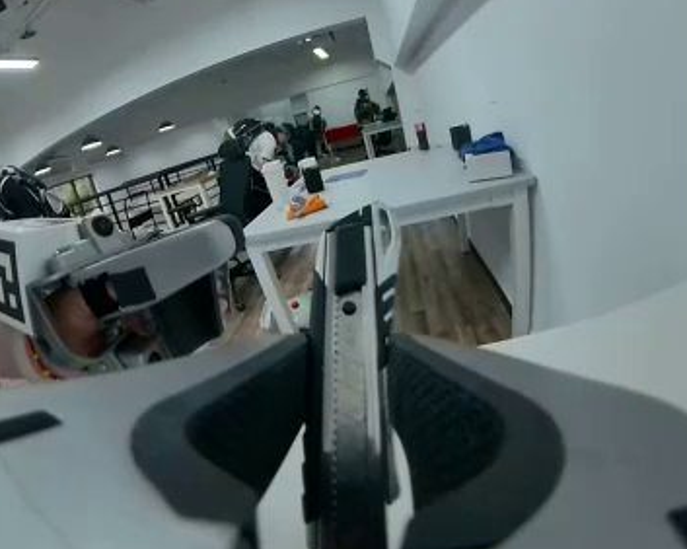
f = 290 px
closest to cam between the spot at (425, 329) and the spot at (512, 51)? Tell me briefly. The closer one is the spot at (512, 51).
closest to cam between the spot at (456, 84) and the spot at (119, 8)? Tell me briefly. The closer one is the spot at (456, 84).
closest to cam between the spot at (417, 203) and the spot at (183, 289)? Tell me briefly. The closer one is the spot at (183, 289).
